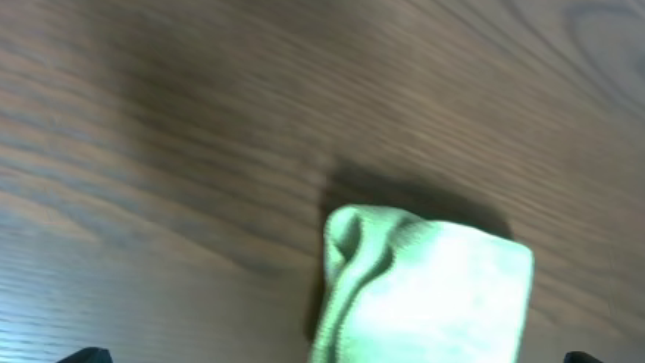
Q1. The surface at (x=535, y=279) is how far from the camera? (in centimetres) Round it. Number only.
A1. 37

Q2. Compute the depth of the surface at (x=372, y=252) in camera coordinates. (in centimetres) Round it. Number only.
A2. 25

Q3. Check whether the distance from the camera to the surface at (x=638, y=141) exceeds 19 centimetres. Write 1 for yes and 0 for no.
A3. 1

